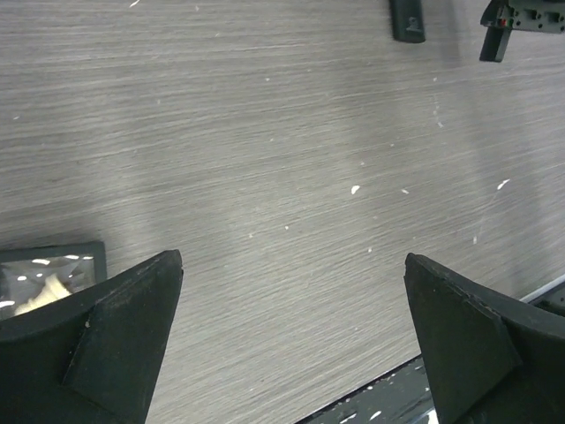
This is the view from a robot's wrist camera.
Is the gripper's aim off the edge-on black remote by no more than 0.051 meters? Answer yes or no. No
how much further does the gripper need to advance to be level with the edge-on black remote
Reply in plain English. Still 0.331 meters.
